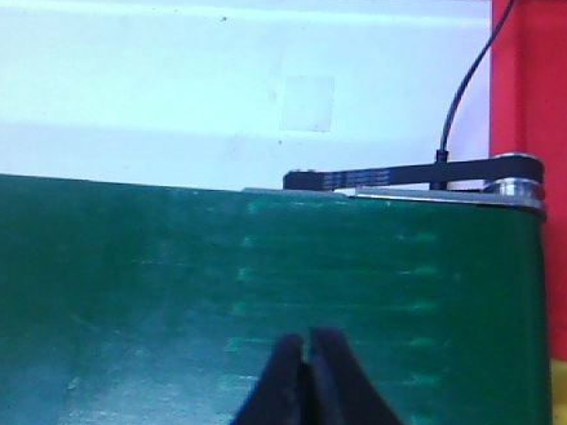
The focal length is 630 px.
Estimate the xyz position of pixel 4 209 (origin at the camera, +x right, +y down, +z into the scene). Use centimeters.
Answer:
(-12.3, -0.1, 28.8)

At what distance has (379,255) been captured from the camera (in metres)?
0.26

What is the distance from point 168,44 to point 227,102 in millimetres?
63

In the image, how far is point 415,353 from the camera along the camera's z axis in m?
0.24

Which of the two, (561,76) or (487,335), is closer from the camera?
(487,335)

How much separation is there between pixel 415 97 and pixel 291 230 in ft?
0.49

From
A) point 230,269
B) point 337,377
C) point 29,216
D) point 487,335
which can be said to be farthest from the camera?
point 29,216

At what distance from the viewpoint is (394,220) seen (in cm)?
26.3

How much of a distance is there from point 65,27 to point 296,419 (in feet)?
1.33

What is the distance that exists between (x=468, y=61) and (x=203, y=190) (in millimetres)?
195

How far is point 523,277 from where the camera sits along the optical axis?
0.25m

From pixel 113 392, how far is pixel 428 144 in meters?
0.21

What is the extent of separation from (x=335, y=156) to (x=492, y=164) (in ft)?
0.36

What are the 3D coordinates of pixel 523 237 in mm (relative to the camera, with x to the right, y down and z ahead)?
(97, 10, 254)

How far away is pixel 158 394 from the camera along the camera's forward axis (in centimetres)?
24.5

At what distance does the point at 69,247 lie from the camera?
276 mm

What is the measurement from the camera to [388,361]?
0.24 m

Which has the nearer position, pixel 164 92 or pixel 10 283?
pixel 10 283

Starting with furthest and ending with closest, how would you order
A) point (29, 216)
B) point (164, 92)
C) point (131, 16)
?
point (131, 16) > point (164, 92) > point (29, 216)

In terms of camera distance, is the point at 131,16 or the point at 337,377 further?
the point at 131,16

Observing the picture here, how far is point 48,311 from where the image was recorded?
0.27 metres

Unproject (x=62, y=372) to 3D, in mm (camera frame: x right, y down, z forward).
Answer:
(-86, 62, 253)

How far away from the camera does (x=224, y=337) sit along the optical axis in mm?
251
